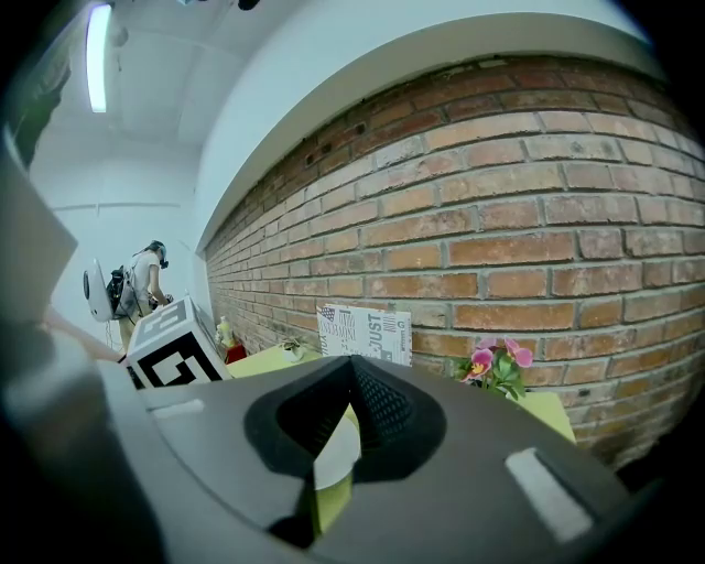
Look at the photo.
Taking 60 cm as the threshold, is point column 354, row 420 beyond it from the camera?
Nope
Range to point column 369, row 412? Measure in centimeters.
Around 8.0 cm
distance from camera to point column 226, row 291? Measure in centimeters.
Around 116.9 cm
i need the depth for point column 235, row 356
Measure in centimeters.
Around 99.5 cm
